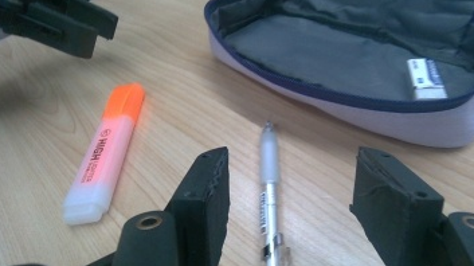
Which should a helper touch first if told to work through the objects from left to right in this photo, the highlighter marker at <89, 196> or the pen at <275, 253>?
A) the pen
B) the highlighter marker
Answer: B) the highlighter marker
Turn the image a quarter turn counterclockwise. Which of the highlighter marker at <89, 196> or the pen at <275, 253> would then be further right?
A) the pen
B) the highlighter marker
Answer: A) the pen
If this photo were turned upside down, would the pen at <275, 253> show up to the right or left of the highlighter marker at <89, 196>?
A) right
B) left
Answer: B) left
